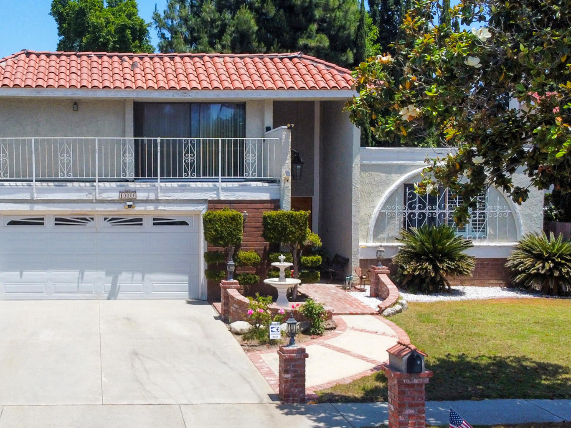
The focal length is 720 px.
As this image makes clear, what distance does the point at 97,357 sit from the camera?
1077 centimetres

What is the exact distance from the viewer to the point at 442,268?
16043 millimetres

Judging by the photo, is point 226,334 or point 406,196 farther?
point 406,196

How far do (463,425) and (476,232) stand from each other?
1107cm

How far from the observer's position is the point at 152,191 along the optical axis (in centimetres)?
1495

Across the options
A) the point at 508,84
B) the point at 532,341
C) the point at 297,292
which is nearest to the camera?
the point at 508,84

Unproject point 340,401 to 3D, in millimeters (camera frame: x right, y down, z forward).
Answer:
(689, 2366, 9146)

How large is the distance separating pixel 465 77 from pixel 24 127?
34.2 ft

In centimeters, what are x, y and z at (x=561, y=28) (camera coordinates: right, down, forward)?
(327, -220, 865)

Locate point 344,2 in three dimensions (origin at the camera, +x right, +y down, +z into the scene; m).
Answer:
(2.32, -8.35, 28.31)

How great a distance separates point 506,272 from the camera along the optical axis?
17790mm

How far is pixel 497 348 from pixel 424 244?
4663 millimetres

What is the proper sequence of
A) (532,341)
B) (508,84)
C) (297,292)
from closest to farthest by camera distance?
(508,84) < (532,341) < (297,292)

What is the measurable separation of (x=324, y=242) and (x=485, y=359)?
8.15m

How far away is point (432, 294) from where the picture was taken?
1627cm

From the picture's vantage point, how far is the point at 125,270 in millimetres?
15187

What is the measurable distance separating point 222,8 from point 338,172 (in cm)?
1294

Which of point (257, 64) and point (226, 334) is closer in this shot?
point (226, 334)

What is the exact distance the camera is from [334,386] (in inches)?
383

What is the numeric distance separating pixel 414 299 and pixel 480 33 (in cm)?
827

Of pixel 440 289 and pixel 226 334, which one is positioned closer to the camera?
pixel 226 334

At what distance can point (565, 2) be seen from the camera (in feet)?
26.7

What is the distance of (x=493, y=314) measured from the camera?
14.3m
